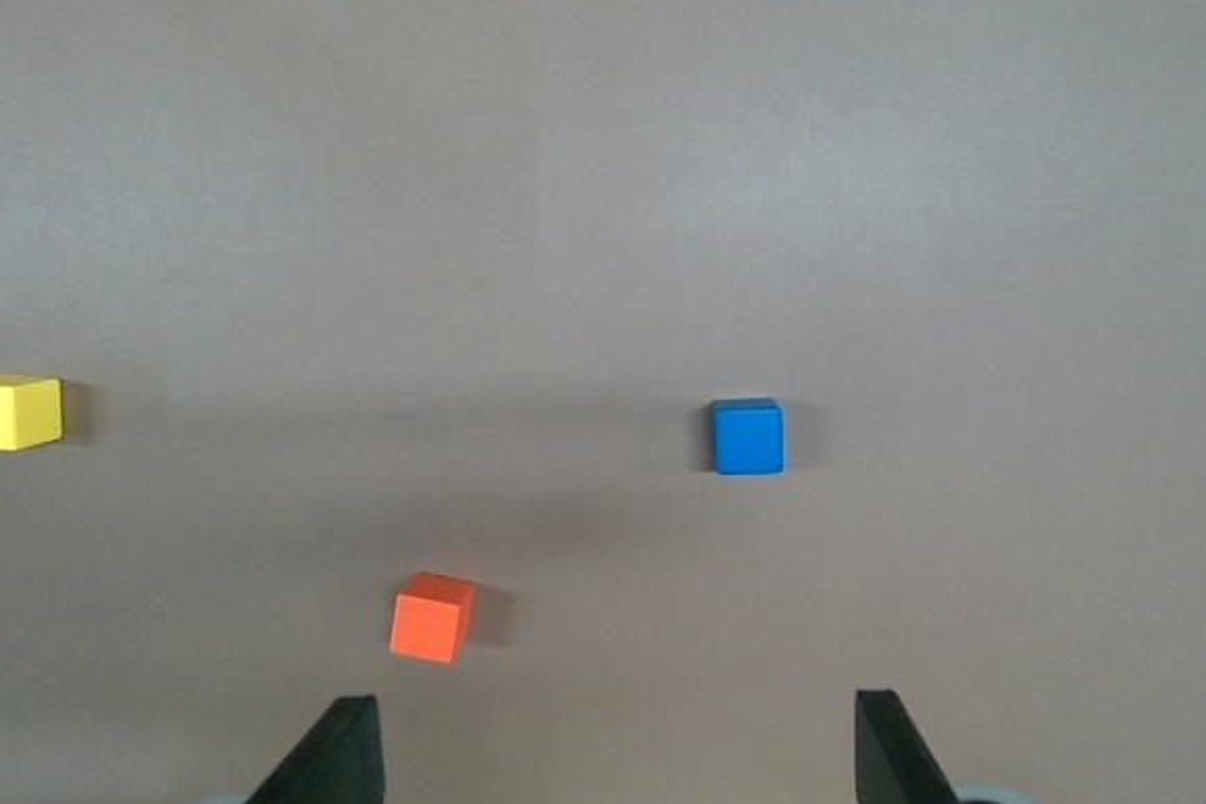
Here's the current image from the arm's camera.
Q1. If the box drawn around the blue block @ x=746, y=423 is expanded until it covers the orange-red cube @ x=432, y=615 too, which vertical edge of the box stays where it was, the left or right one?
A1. Right.

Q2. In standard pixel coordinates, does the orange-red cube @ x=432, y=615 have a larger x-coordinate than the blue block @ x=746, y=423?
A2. No.

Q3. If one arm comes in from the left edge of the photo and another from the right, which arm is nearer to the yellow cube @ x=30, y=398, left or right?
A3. Left.

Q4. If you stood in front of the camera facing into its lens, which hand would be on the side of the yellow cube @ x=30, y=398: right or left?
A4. Right.

